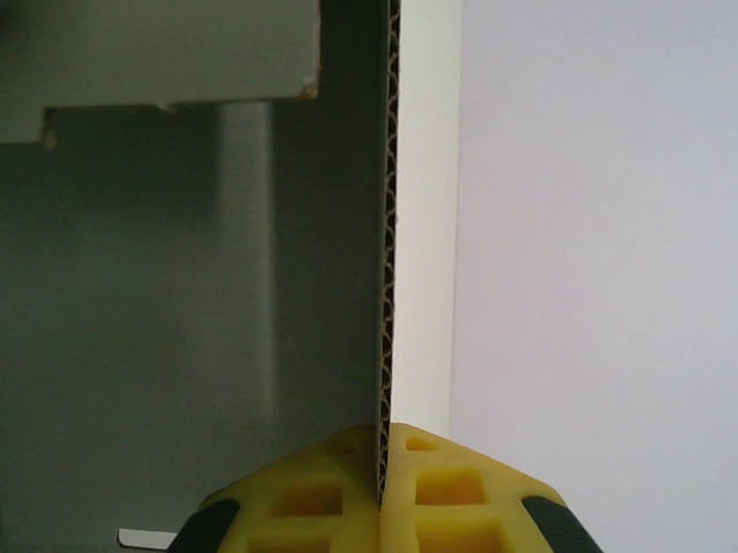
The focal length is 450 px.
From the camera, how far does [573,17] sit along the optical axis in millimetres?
443

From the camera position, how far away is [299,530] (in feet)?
0.194

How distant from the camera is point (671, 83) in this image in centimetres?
41.6

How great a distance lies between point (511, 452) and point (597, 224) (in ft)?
0.896

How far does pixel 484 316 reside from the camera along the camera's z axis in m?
0.516

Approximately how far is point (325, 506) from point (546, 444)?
0.500 m

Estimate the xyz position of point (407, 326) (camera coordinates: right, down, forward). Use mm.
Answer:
(31, 44, 390)

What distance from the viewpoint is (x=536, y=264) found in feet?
1.595

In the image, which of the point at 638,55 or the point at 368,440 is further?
the point at 638,55

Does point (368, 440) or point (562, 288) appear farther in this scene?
point (562, 288)

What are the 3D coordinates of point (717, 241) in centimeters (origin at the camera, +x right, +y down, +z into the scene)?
(32.4, -3.2, 41.6)

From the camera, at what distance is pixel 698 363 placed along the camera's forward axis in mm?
435

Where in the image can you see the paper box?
(174, 288)

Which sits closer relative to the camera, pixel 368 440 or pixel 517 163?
pixel 368 440

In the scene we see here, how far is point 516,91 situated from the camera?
474 millimetres

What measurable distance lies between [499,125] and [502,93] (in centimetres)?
3.2

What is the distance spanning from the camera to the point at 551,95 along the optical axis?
460 mm

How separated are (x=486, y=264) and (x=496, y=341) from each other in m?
0.089
